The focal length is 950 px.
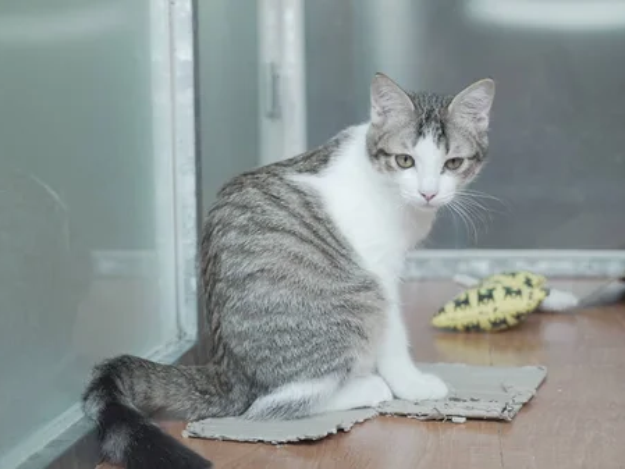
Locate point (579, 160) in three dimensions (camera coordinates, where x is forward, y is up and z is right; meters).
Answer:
(3.66, 0.28, 1.03)

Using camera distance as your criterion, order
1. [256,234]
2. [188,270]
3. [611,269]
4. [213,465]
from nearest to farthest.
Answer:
[213,465] → [256,234] → [188,270] → [611,269]

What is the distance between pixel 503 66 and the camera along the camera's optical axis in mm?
3649

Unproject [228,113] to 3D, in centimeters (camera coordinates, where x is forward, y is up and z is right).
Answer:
(281, 36, -25)

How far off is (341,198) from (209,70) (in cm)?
74

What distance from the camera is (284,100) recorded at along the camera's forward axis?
372 centimetres

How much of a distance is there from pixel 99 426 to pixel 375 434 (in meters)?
0.52

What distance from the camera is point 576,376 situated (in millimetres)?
2165

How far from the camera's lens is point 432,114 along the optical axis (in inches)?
75.6

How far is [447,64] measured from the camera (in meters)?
3.67

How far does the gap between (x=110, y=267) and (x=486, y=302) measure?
1.17m

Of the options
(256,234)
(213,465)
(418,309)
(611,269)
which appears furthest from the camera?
(611,269)

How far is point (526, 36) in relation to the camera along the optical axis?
11.9 feet

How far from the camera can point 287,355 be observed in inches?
68.6

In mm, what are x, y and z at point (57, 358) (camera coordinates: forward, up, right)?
(1646, -217, -446)

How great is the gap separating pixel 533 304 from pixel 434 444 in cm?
107

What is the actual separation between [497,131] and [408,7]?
0.59 m

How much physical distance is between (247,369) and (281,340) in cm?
9

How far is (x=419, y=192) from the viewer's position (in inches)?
72.8

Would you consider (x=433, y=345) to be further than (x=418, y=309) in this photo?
No

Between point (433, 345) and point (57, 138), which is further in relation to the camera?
point (433, 345)

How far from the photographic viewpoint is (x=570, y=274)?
364cm
